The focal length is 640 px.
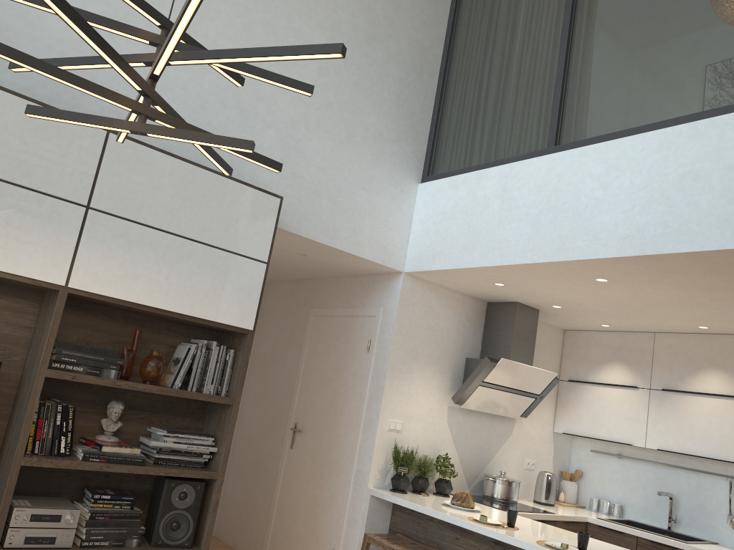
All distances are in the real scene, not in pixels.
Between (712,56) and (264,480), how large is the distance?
4.46 metres

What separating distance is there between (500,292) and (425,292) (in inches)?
22.4

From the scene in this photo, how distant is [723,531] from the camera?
4.81m

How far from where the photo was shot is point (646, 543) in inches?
183

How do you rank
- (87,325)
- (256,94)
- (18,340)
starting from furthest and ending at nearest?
(256,94)
(87,325)
(18,340)

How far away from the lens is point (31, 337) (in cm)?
313

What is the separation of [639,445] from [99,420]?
409 centimetres

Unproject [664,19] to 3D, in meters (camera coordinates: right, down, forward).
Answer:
(1.69, -1.45, 3.61)

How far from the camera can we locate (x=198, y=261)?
11.0ft

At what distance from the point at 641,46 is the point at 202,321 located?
9.64 feet

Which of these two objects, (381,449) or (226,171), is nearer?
(226,171)

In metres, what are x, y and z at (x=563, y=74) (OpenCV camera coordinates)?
(1.26, -1.28, 4.06)

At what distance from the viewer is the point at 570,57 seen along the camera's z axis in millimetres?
4070

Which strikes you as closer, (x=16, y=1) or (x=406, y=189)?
(x=16, y=1)

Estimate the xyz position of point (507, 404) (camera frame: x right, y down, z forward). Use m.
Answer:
(1.15, 1.06, 5.17)

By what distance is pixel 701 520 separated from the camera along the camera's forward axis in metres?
4.94

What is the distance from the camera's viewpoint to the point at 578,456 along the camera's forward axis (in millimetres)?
5866

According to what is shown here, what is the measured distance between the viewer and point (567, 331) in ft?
19.5

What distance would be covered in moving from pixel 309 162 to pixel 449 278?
1.32 m

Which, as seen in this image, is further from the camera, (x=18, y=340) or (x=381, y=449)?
(x=381, y=449)

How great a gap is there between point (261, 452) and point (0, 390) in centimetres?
284

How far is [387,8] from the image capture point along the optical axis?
4734 millimetres

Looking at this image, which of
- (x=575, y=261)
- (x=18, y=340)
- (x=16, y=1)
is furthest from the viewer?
(x=575, y=261)
